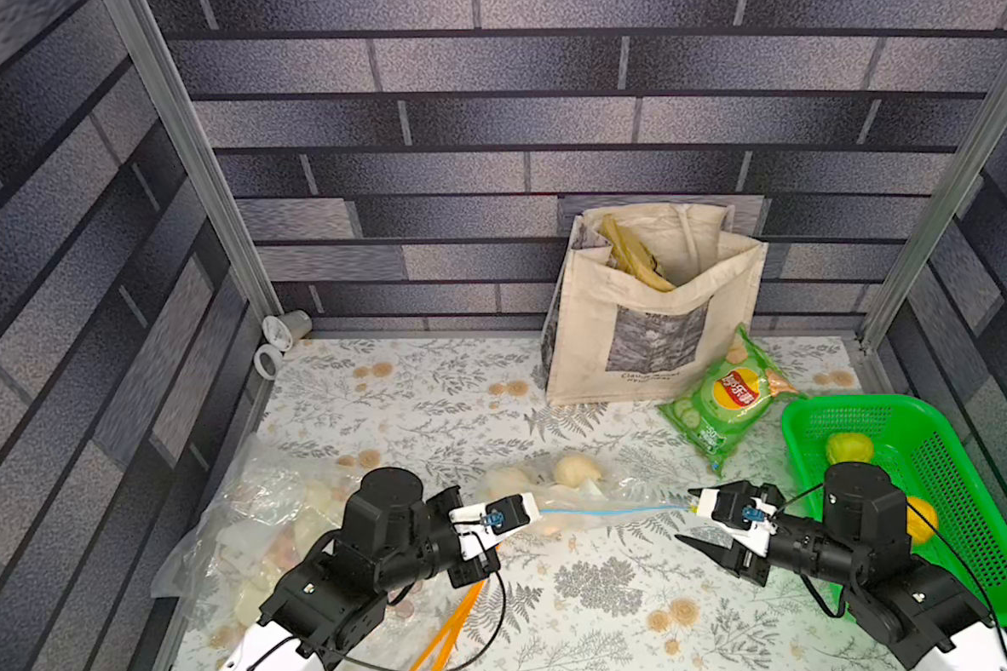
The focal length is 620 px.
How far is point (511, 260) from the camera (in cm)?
114.3
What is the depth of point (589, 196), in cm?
104.4
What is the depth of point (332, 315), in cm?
123.8
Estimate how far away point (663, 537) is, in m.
0.960
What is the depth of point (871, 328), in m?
1.233
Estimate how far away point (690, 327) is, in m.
0.986
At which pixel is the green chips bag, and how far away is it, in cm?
(713, 415), 101.4 cm
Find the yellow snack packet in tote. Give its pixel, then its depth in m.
(630, 252), 0.969 m
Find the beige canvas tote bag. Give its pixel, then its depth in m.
(640, 302), 0.911 m
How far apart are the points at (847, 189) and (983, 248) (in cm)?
22.3
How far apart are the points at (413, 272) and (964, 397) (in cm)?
96.7
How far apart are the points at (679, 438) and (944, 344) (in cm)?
47.3
